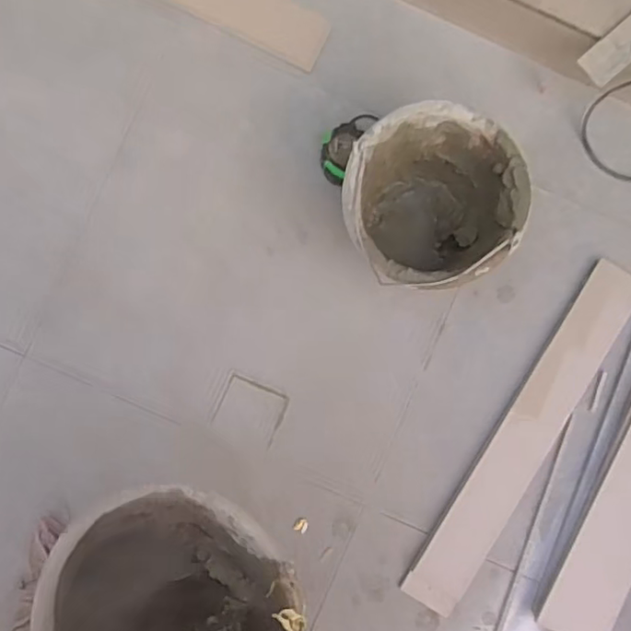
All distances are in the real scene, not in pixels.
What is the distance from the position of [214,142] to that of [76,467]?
0.569 meters

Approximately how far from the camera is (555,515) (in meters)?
0.927

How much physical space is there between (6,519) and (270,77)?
827 mm

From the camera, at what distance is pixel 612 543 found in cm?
91.2

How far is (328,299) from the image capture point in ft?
3.152

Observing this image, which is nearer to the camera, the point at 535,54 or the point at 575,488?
the point at 575,488

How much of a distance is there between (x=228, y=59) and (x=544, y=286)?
0.630 metres

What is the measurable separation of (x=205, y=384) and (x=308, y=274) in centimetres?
24.4

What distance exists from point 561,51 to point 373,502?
78.6 cm

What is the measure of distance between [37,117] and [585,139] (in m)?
0.882

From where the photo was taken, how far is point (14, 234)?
925 millimetres

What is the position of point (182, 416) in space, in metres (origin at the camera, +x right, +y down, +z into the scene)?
(-0.216, 0.167, 0.920)

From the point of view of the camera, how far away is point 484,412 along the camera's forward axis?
37.19 inches

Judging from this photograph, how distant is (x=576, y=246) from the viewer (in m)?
0.993

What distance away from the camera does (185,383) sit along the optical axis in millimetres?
934

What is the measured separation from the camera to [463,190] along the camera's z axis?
0.964 meters

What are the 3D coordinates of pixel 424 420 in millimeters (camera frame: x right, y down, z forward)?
(174, 174, 937)

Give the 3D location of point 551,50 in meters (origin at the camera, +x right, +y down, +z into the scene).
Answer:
(0.378, -0.420, 1.015)

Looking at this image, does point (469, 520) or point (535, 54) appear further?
point (535, 54)

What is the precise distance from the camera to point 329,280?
96.3cm
